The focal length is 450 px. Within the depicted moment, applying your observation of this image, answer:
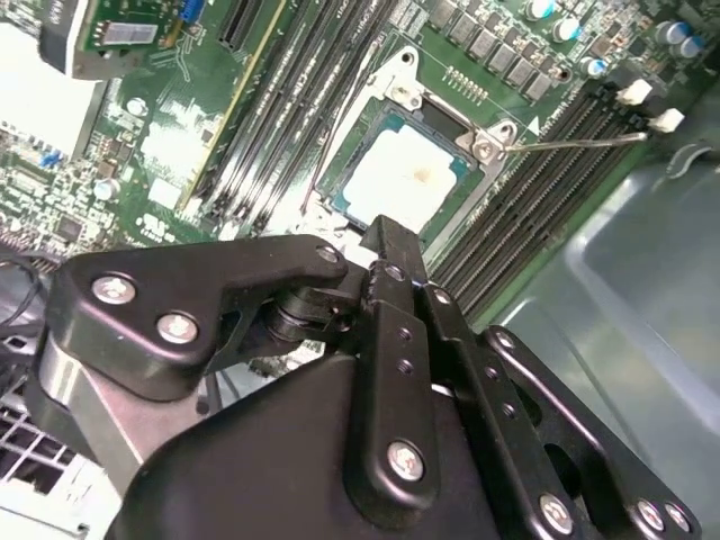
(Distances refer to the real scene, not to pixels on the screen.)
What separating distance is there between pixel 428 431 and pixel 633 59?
203 millimetres

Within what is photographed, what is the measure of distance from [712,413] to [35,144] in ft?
0.968

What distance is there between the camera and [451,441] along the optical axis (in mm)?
80

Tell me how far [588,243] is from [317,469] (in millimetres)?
209

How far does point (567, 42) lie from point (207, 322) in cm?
19.6

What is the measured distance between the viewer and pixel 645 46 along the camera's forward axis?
7.52 inches

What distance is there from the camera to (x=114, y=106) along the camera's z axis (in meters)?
0.205

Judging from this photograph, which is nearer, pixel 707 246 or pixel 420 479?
pixel 420 479

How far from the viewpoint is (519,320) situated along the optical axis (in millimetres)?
239

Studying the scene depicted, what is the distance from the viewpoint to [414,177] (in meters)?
0.210

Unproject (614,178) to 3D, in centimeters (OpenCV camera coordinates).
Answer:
(12.6, -4.4, 21.7)

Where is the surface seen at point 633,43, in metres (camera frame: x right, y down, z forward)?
(0.119, -0.097, 0.191)

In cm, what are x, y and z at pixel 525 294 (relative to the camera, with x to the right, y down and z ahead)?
(9.2, 1.4, 24.3)

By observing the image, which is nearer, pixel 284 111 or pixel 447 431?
pixel 447 431

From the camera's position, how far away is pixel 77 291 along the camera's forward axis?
64 millimetres

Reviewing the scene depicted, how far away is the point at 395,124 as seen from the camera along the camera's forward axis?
0.202 m

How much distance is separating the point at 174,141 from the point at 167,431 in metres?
0.182

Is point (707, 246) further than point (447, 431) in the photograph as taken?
Yes

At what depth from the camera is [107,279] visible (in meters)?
0.069

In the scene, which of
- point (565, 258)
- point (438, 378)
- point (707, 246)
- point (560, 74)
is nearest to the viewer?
point (438, 378)

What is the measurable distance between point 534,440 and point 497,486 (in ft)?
0.047

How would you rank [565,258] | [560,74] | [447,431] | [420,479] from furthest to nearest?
[565,258]
[560,74]
[447,431]
[420,479]

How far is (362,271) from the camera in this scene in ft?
0.423
